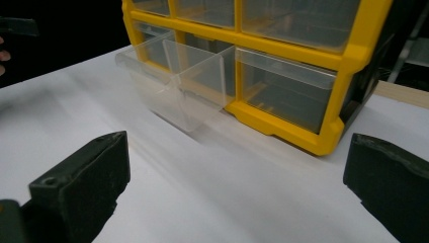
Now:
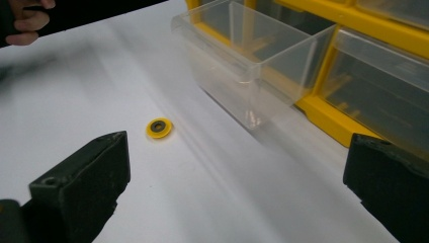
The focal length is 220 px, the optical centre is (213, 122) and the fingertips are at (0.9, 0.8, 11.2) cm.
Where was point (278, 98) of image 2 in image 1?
[209, 106]
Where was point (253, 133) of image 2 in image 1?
[193, 136]
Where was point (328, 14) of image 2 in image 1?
[228, 39]
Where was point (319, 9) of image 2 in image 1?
[221, 36]
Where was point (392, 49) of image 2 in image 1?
[268, 55]
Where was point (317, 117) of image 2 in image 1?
[242, 117]
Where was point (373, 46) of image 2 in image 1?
[256, 54]
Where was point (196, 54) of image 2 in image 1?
[140, 80]
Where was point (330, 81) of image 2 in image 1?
[248, 89]
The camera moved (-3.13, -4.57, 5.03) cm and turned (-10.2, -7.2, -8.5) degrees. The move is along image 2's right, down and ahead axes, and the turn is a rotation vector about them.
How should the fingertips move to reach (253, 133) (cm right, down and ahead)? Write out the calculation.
Match in image 1: (193, 136)
Lens distortion: small
Without the rotation = (193, 136) rotated by (10.2, 7.2, 8.5) degrees = (222, 96)
Shift in y = 96 - 133 = -37 px
Pixels from centre = 96 - 122 = -26 px
Depth = (focal length * move down - pixels from centre * move ahead) / shift = (220 * (-4.57) - (-26) * 5.03) / (-37) = (-1005.4 - (-130.78)) / (-37) = -874.62 / (-37) = 23.6 cm
Right of the camera = (x - centre x) * depth / focal length = (253 - 213) * 23.6 / 220 = 4.3 cm
Down from the camera = (y - centre y) * depth / focal length = (133 - 122) * 23.6 / 220 = 1.2 cm
From the fingertips = (right, down, depth) - fingertips = (4.3, 1.2, 23.6) - (0.9, 0.8, 11.2) = (3.4, 0.4, 12.4) cm
Is that point where the fingertips would close? no
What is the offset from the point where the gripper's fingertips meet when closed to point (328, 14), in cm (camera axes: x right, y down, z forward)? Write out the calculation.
Match in image 1: (228, 39)
Lens distortion: small
Without the rotation = (228, 39) rotated by (10.2, 7.2, 8.5) degrees = (275, -6)
Shift in x = 275 - 328 = -53 px
Pixels from centre = 275 - 213 = 62 px
Depth = (focal length * move right - pixels from centre * move ahead) / shift = (220 * (-3.13) - 62 * 5.03) / (-53) = (-688.6 - 311.86) / (-53) = -1000.46 / (-53) = 18.9 cm
Right of the camera = (x - centre x) * depth / focal length = (328 - 213) * 18.9 / 220 = 9.9 cm
Down from the camera = (y - centre y) * depth / focal length = (14 - 122) * 18.9 / 220 = -9.3 cm
From the fingertips = (right, down, depth) - fingertips = (9.9, -9.3, 18.9) - (0.9, 0.8, 11.2) = (9.0, -10.1, 7.7) cm
Is that point where the fingertips would close? no
